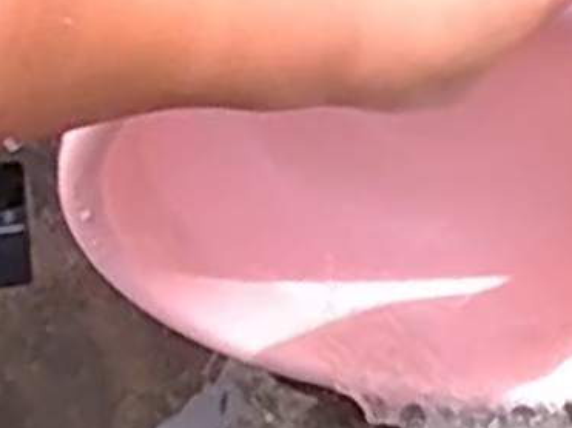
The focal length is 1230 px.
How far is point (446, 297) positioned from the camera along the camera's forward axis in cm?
72.2

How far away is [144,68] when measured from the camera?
0.327m

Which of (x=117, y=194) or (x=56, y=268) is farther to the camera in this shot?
(x=56, y=268)

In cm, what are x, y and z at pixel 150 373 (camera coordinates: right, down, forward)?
(-8.8, 10.3, 80.3)

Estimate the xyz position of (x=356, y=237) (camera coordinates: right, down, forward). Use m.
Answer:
(0.042, 0.014, 0.723)

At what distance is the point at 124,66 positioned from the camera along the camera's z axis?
1.066 ft

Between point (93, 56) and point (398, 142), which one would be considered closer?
point (93, 56)

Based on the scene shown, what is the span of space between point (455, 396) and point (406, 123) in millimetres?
160

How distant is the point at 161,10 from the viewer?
0.318 metres

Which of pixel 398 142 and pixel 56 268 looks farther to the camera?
pixel 56 268

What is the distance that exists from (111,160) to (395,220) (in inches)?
7.02

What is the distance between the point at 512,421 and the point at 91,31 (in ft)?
1.530

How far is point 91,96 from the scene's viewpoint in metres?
0.330

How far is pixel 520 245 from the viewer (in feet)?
2.336

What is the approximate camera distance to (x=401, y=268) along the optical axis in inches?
28.48

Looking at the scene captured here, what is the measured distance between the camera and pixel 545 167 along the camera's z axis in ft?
2.300

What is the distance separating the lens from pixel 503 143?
0.703m

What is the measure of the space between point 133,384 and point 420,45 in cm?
48.5

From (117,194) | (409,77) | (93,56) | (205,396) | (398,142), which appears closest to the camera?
(93,56)

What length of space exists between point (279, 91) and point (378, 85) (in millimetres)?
35

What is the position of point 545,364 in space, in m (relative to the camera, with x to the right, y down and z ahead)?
(0.148, 0.086, 0.698)

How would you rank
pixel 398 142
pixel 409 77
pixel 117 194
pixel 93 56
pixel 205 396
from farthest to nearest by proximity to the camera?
pixel 205 396 → pixel 398 142 → pixel 117 194 → pixel 409 77 → pixel 93 56

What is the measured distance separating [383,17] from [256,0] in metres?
0.043
